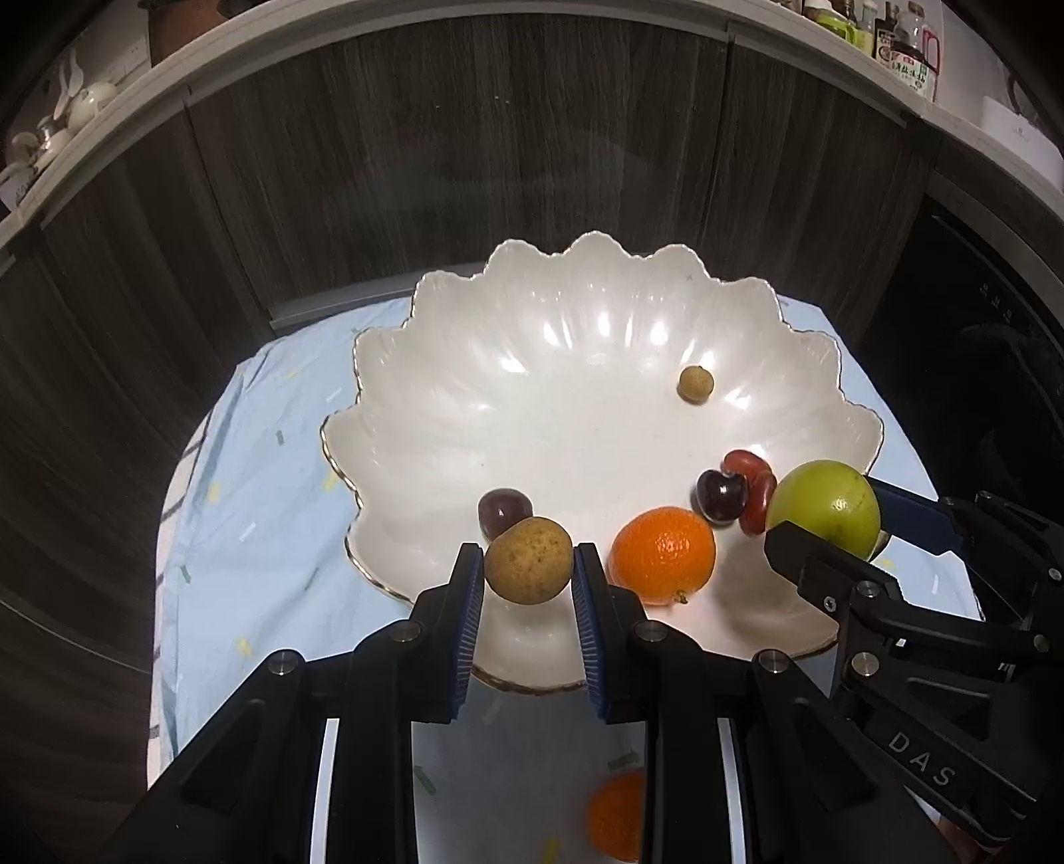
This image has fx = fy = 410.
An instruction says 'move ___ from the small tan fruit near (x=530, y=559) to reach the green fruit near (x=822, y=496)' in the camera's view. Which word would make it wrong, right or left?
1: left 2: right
1
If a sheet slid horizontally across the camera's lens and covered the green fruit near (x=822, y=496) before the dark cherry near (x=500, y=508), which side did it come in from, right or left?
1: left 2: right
2
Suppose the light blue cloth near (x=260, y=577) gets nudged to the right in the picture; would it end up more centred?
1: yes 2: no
1
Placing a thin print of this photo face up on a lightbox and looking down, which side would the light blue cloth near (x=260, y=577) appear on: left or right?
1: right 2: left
2
